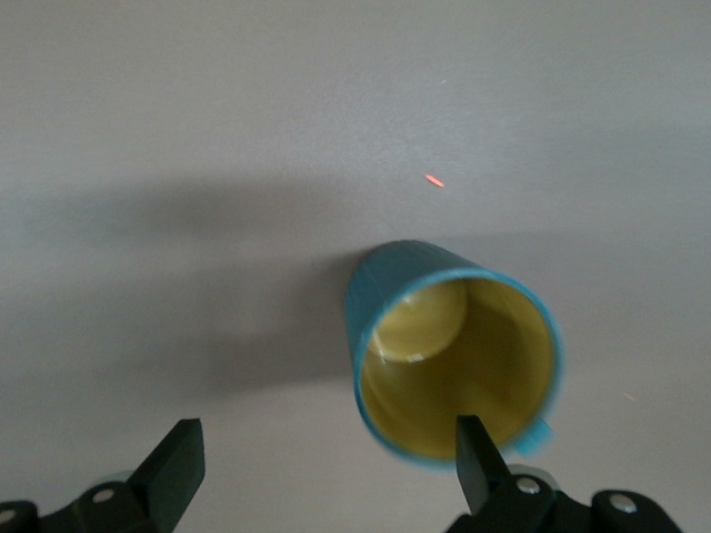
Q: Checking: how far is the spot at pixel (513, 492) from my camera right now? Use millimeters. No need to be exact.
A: 102 millimeters
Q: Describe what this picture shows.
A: A blue mug with a yellow inside sits on a plain grey surface near two black gripper fingers, with a small orange-red speck lying beyond it.
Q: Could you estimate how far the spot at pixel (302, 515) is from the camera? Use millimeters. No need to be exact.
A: 275 millimeters
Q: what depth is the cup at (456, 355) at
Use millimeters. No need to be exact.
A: 246 millimeters
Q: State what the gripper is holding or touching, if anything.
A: The gripper's fingers are open and not holding anything, though the right one overlaps the rim of the blue mug in view.
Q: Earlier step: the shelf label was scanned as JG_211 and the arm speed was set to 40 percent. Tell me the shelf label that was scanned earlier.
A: The shelf label was scanned as JG_211.
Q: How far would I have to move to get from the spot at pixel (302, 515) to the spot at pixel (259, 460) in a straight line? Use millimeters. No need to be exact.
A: 49 millimeters
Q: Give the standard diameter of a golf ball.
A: A standard golf ball is at least 42.67 mm (1.68 inches) in diameter.
